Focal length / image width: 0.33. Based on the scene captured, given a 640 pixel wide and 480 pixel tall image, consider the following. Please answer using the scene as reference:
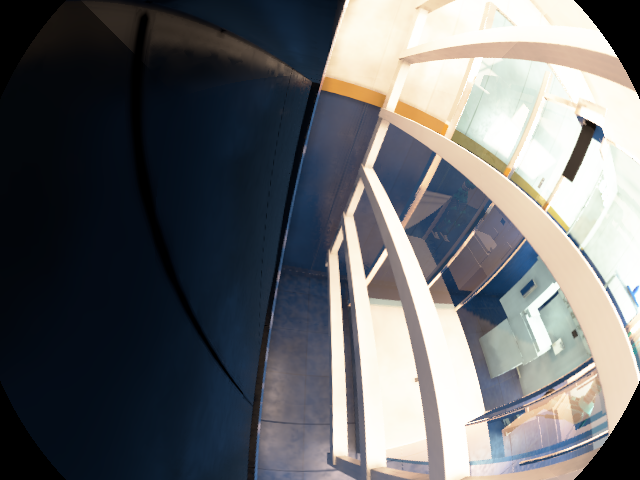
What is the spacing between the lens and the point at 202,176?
0.094m

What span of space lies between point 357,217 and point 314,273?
0.575m

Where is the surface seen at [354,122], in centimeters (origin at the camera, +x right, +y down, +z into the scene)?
(17.0, -57.8, 91.8)

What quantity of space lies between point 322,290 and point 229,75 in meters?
1.561

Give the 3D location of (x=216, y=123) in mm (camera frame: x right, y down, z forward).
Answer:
(-54, -61, 90)

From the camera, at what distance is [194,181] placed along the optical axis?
8.6cm

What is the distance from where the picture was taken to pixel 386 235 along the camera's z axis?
0.597 m

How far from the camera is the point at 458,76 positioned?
2.240 ft

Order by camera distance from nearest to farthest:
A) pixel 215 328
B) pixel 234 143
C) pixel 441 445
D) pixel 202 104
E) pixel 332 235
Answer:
pixel 202 104 → pixel 234 143 → pixel 215 328 → pixel 441 445 → pixel 332 235

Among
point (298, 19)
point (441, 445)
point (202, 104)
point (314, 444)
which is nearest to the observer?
point (298, 19)

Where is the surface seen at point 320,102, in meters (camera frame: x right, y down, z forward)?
(0.002, -0.653, 0.854)

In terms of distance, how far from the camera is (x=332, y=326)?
3.151 feet

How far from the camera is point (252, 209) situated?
0.255 m

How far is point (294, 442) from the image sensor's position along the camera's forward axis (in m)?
0.735

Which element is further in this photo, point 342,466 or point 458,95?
point 458,95

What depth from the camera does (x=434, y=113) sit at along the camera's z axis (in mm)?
845

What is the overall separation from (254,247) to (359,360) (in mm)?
493

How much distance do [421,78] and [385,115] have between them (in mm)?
357

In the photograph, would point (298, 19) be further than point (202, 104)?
No

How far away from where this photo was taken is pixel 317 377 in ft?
3.490

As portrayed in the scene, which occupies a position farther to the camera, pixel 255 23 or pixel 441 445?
pixel 441 445

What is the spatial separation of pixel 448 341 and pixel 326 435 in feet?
3.877

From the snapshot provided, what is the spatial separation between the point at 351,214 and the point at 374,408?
0.927 meters
